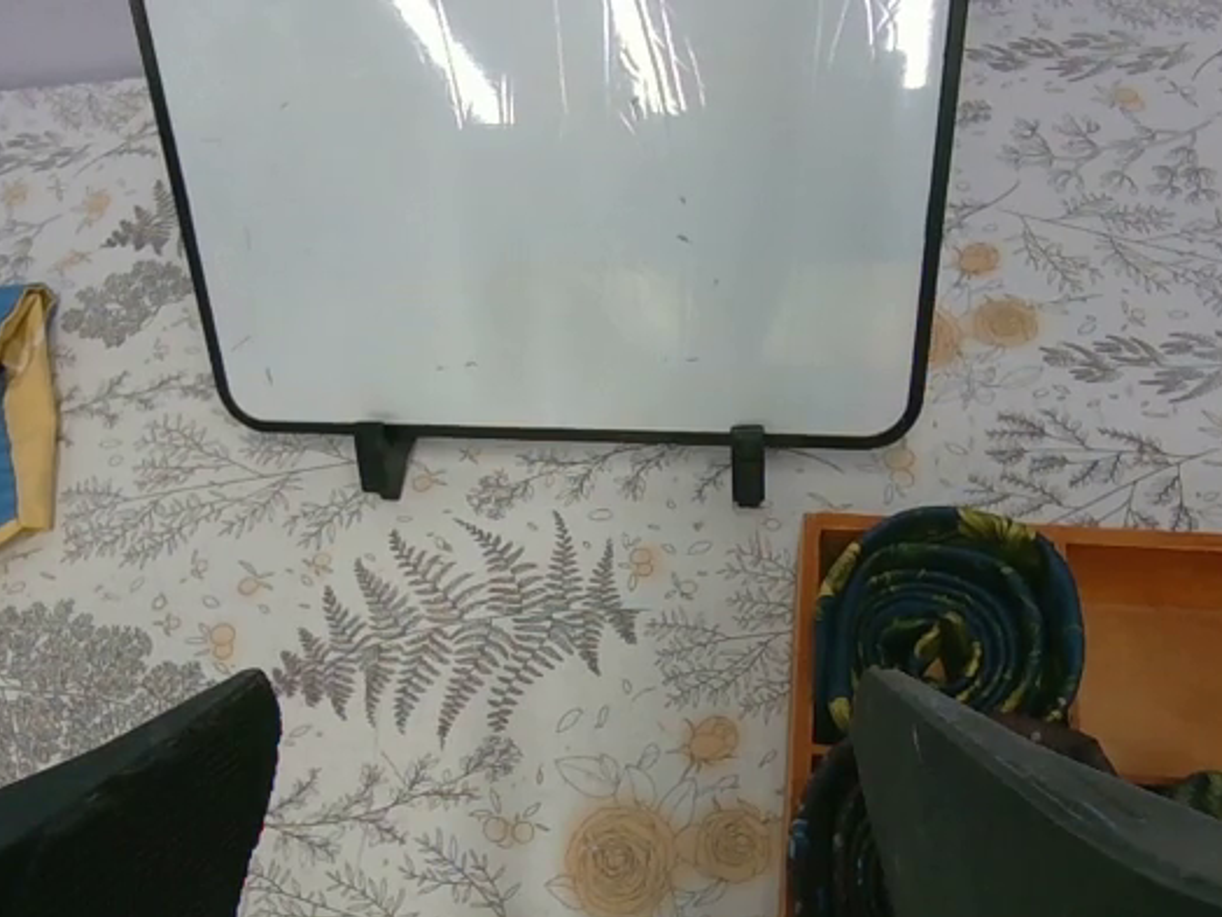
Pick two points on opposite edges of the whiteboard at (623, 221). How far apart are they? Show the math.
Physical span ~ 29.4 cm
Edges: (185, 221), (938, 221)
Span in the image = 938 - 185 = 753 px
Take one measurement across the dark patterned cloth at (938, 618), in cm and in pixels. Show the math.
Physical span ~ 8.5 cm
Edges: (814, 629), (1079, 607)
Span in the image = sqrt((1079 - 814)**2 + (629 - 607)**2) = 266 px
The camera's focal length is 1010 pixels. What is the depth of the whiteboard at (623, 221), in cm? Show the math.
Distance from the camera = focal length * physical span / span in the image = 1010 * 29.4 / 753 = 39.4 cm
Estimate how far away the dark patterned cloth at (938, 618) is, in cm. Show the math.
Distance from the camera = focal length * physical span / span in the image = 1010 * 8.5 / 266 = 32.3 cm
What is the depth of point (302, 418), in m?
0.445
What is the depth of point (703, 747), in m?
0.381
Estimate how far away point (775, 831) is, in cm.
36.3
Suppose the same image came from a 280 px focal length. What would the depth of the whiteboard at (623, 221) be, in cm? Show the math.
Distance from the camera = focal length * physical span / span in the image = 280 * 29.4 / 753 = 10.9 cm
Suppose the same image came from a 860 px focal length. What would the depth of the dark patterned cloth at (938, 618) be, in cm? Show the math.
Distance from the camera = focal length * physical span / span in the image = 860 * 8.5 / 266 = 27.5 cm
